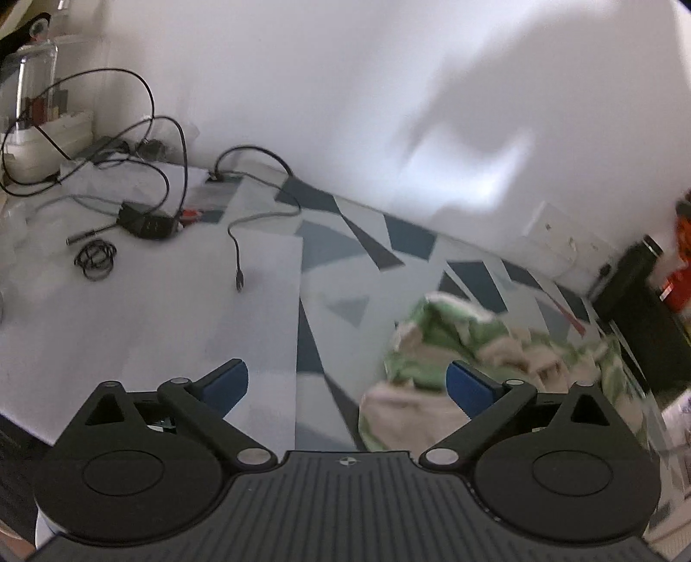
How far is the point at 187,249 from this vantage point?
0.344 meters

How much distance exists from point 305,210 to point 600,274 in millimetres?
765

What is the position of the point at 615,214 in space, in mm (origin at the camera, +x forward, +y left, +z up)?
(559, -651, 169)

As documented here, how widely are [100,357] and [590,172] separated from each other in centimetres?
83.6

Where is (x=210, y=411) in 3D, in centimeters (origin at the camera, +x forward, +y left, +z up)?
(8.0, 3.8, -3.6)

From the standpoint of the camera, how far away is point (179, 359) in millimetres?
238

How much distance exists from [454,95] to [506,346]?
40.5 cm

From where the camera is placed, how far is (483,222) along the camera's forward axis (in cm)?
59.9

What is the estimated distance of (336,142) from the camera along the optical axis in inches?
20.24

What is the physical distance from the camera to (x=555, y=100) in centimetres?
42.6

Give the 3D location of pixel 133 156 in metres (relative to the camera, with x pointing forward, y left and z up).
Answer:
(0.448, 0.377, 0.227)

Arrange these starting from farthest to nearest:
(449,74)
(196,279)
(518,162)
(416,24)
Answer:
(518,162), (449,74), (416,24), (196,279)

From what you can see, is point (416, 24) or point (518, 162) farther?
point (518, 162)

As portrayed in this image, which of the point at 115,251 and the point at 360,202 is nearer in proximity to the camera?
the point at 115,251

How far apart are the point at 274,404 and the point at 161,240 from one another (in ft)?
0.788

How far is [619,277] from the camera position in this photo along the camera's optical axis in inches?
23.67

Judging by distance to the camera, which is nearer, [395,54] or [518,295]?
[395,54]

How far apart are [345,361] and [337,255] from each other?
17.4 cm

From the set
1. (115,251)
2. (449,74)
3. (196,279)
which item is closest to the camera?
(115,251)

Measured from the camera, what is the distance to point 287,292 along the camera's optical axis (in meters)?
0.352

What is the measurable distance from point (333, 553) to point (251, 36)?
58.1 centimetres

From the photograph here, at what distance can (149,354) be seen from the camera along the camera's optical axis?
226mm

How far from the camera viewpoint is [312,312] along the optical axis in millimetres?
343
